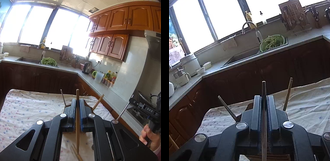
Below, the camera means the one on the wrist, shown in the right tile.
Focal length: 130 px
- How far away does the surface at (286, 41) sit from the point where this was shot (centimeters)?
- 134.0 centimeters
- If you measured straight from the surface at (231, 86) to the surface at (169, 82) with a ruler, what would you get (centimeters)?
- 72.6 centimeters
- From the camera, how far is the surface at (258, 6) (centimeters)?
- 171.7 centimeters
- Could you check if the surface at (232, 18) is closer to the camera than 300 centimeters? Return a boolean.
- True
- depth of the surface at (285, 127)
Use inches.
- 3.0 inches
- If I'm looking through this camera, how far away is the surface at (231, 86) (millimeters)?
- 1536 millimeters
